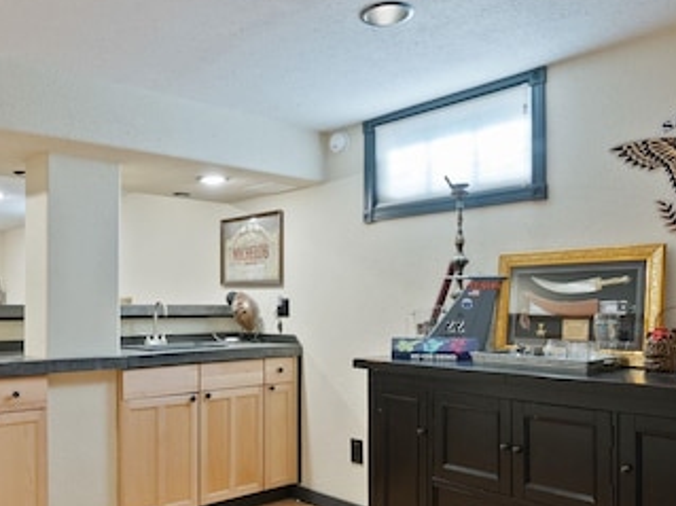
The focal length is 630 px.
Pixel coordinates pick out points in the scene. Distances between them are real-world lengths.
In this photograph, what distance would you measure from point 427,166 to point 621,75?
1.03 m

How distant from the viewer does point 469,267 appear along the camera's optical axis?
11.0 feet

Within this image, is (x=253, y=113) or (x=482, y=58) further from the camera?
(x=253, y=113)

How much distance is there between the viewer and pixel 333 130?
13.3 feet

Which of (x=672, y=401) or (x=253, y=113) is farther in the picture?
(x=253, y=113)

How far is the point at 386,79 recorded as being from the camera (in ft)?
10.5

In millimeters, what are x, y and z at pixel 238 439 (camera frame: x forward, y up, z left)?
(3708, -1131, 608)

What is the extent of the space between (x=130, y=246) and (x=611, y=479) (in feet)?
15.2

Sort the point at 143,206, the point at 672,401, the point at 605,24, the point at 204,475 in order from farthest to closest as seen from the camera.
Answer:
the point at 143,206 > the point at 204,475 > the point at 605,24 > the point at 672,401

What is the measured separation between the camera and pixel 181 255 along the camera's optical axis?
5.37 m

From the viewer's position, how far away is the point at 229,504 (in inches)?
144

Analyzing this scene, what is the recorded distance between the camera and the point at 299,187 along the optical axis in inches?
167

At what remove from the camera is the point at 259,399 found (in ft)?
12.6

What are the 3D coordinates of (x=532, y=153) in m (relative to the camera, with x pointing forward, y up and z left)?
(3.15, 0.45, -0.89)

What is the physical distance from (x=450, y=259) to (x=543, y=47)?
1.08 meters

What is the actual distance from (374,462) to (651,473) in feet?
3.85

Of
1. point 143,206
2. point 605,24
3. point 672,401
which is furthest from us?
point 143,206

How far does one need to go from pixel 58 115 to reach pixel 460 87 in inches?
78.1

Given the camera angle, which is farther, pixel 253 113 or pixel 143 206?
pixel 143 206

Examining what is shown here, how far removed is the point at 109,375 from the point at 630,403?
2.40 meters

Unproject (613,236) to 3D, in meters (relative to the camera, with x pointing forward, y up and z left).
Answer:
(2.87, 0.06, -1.15)

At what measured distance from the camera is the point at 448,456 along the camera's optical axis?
2.66m

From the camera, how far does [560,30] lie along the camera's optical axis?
2748 millimetres
